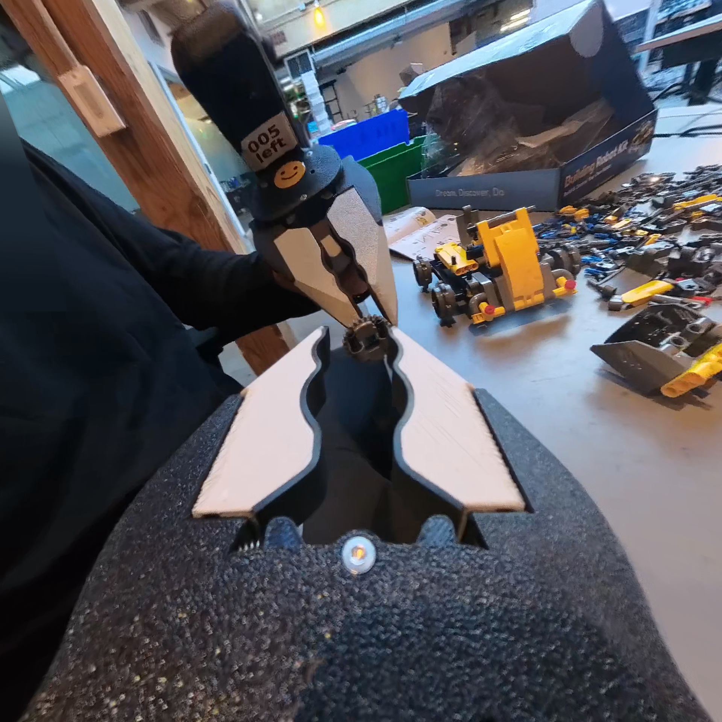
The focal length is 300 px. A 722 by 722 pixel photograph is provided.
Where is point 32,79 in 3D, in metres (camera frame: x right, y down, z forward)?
(-3.260, -2.801, 3.010)

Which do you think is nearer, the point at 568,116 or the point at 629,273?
the point at 629,273

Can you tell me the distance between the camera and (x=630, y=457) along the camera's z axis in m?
0.16

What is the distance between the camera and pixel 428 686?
0.127 feet

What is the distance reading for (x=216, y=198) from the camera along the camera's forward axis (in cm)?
99.5

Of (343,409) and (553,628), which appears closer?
(553,628)

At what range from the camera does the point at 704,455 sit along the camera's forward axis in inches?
5.83

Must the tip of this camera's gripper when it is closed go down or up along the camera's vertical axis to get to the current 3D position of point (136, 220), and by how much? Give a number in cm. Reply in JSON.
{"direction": "up", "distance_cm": 15.7}

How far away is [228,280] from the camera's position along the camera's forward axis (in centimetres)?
38.9

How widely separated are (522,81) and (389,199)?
11.57 inches

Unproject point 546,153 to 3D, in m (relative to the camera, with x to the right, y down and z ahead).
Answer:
(0.248, -0.279, 0.406)

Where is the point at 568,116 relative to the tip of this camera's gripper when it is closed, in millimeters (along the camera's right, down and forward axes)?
(332, -377, 331)

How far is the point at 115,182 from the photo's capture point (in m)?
3.30

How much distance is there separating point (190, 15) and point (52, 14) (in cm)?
548.9

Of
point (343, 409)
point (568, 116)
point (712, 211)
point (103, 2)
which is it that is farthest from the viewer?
point (103, 2)

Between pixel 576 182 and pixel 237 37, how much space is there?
1.461 ft

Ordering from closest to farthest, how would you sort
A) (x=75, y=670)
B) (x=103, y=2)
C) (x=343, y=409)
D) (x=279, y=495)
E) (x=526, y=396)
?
(x=75, y=670)
(x=279, y=495)
(x=526, y=396)
(x=343, y=409)
(x=103, y=2)

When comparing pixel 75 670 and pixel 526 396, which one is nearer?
pixel 75 670

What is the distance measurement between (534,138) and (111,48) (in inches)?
37.61

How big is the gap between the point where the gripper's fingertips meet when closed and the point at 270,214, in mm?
122

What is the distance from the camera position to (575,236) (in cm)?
34.0

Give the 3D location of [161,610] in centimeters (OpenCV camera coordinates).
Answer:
(-3.0, 3.7, 4.5)

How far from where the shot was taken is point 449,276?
1.068 ft

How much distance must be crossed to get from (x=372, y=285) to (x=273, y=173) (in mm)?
133

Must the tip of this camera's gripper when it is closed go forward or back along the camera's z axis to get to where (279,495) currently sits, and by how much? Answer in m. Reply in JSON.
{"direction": "back", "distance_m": 0.088}

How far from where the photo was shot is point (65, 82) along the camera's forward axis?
0.68 metres
